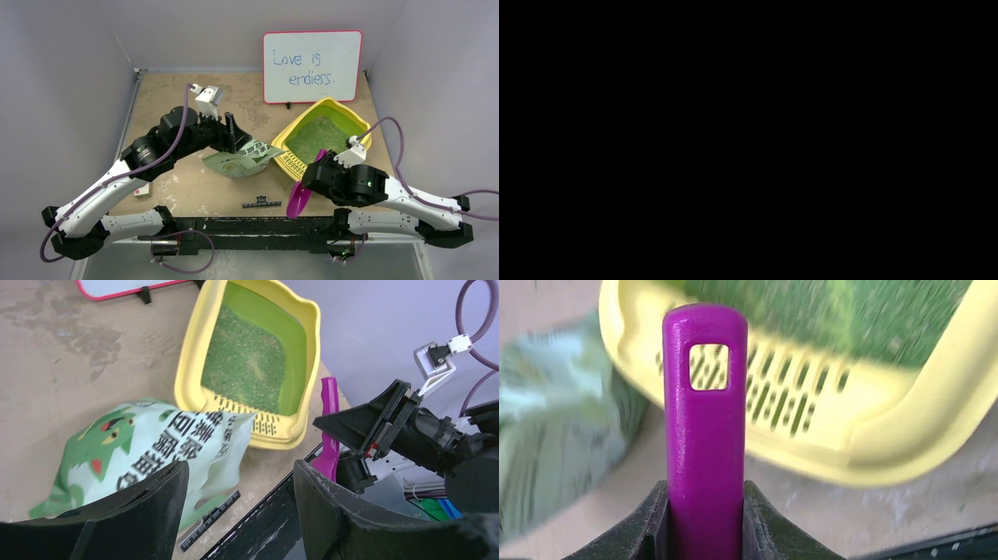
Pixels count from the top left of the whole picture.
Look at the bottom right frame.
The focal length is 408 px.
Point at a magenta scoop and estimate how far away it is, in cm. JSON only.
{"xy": [704, 432], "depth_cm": 10.6}
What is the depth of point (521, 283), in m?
0.47
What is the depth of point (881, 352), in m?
0.30
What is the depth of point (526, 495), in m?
0.28
